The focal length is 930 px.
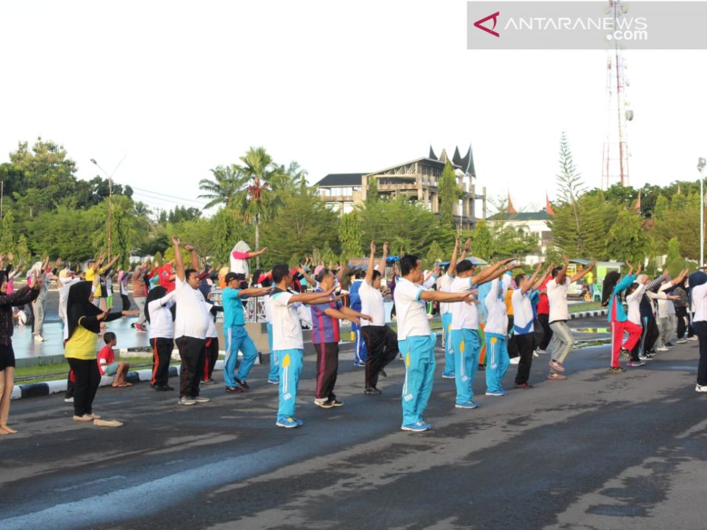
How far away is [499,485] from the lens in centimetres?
751

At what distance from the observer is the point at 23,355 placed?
61.6ft

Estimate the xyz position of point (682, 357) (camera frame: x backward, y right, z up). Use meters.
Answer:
(-19.68, 6.94, -1.95)

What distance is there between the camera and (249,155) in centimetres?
7107

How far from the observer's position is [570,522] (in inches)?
251

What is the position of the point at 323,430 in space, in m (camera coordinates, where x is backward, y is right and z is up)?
(-10.40, -0.34, -1.85)

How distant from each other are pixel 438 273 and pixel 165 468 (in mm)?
17949

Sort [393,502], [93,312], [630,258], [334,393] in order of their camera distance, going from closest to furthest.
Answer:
[393,502], [93,312], [334,393], [630,258]

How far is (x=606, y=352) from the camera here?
68.6 feet

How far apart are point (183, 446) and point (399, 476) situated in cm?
259

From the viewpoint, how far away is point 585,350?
21509mm

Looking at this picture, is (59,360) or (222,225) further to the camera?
(222,225)

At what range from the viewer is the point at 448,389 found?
1419 centimetres

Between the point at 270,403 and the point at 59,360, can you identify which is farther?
the point at 59,360

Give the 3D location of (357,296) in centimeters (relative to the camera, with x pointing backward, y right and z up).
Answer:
(-1747, 7, -59)

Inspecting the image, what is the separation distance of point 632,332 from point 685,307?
24.2 ft

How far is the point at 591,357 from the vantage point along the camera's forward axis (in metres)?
19.8

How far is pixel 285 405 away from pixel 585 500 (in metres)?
4.34

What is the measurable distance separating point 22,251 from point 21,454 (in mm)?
66784

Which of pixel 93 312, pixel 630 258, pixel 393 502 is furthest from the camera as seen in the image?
pixel 630 258

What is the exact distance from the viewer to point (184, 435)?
10.0m

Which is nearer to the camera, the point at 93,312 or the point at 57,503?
the point at 57,503

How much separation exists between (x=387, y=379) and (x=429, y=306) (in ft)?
79.2
